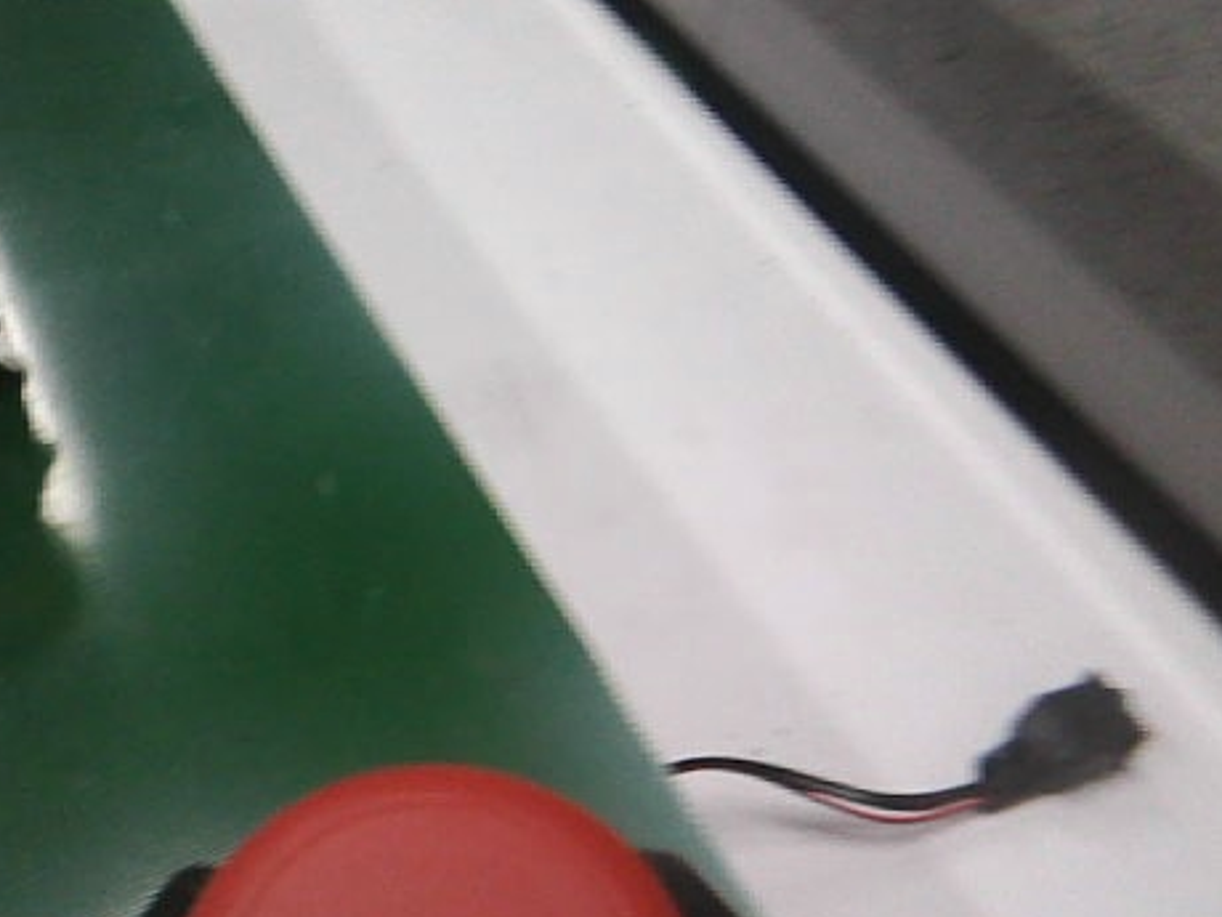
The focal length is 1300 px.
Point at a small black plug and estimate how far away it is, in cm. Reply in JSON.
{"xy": [1077, 734], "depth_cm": 30.0}
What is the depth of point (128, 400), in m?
0.285
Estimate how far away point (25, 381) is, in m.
0.288
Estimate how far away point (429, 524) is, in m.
0.263
